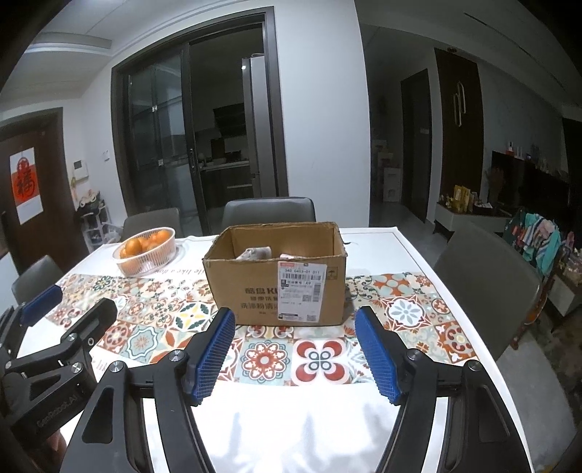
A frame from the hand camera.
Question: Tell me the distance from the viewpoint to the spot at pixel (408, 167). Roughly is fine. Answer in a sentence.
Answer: From where the picture was taken, the spot at pixel (408, 167) is about 301 centimetres away.

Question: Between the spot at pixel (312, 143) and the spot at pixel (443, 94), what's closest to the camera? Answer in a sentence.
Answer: Looking at the spot at pixel (312, 143) and the spot at pixel (443, 94), the camera sits closer to the spot at pixel (312, 143).

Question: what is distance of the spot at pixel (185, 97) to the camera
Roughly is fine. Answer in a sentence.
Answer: The spot at pixel (185, 97) is at a depth of 130 centimetres.

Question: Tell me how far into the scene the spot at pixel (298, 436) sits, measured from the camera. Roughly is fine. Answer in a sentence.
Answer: The z-distance from the camera to the spot at pixel (298, 436) is 22 centimetres.

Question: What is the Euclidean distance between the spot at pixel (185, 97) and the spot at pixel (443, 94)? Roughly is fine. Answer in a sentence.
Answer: From the spot at pixel (185, 97) to the spot at pixel (443, 94) it is 256 centimetres.

